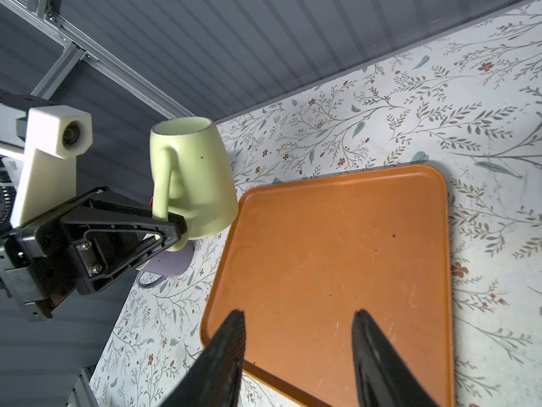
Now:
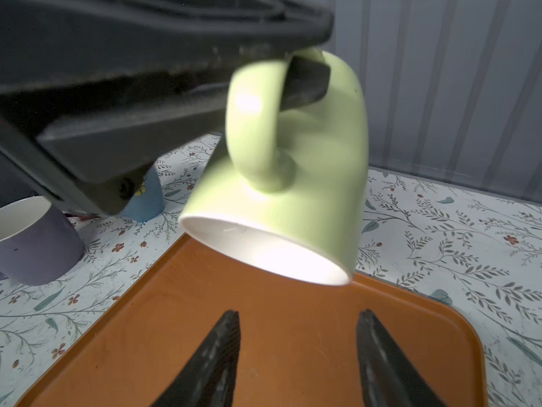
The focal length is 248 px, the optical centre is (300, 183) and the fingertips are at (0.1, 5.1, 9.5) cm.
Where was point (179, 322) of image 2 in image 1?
[254, 258]
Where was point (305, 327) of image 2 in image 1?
[325, 227]
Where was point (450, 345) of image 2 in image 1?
[424, 192]
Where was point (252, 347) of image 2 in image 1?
[297, 253]
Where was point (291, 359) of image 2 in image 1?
[320, 250]
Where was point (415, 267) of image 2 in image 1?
[397, 144]
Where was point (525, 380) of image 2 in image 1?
[488, 190]
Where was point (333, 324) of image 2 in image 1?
[342, 217]
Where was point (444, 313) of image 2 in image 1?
[417, 170]
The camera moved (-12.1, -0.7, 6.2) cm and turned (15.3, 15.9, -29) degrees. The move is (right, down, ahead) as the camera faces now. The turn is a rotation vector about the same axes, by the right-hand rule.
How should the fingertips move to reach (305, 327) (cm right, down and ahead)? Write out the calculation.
Match in image 1: (325, 227)
Lens distortion: small
Without the rotation = (325, 227) rotated by (-15.3, -15.9, 29) degrees = (212, 289)
Disparity in x = 212 - 305 = -93 px
Pixels from centre = 212 - 300 = -88 px
Depth = (focal length · move right - pixels from centre · move ahead) / disparity = (248 · (-12.1) - (-88) · 6.2) / (-93) = (-3000.8 - (-545.6)) / (-93) = -2455.2 / (-93) = 26.4 cm
Right of the camera ≈ 0.5 cm
Down from the camera ≈ 14.4 cm
Offset = (right, down, depth) - fingertips = (0.5, 14.4, 26.4) - (0.1, 5.1, 9.5) = (0.4, 9.3, 16.9) cm
Between the fingers? no
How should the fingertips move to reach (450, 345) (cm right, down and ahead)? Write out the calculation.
Match in image 1: (424, 192)
Lens distortion: small
Without the rotation = (424, 192) rotated by (-15.3, -15.9, 29) degrees = (319, 297)
Disparity in x = 319 - 450 = -131 px
Pixels from centre = 319 - 300 = 19 px
Depth = (focal length · move right - pixels from centre · move ahead) / disparity = (248 · (-12.1) - 19 · 6.2) / (-131) = (-3000.8 - 117.8) / (-131) = -3118.6 / (-131) = 23.8 cm
Right of the camera ≈ 14.5 cm
Down from the camera ≈ 14.6 cm
Offset = (right, down, depth) - fingertips = (14.5, 14.6, 23.8) - (0.1, 5.1, 9.5) = (14.4, 9.5, 14.3) cm
Between the fingers? no
